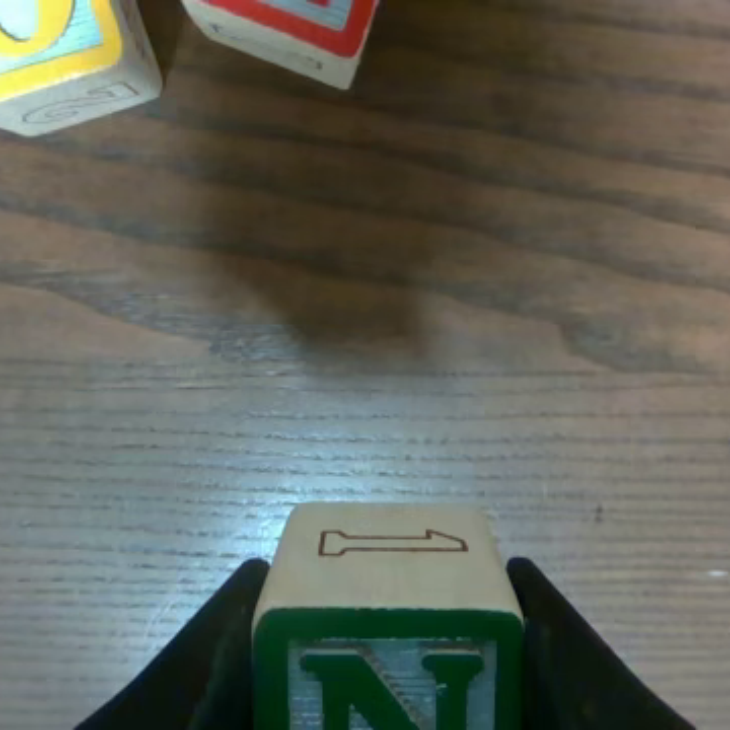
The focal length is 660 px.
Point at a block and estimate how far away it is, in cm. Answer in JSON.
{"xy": [386, 615], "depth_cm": 7.0}
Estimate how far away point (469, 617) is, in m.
0.07
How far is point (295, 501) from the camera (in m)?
0.15
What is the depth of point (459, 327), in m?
0.15
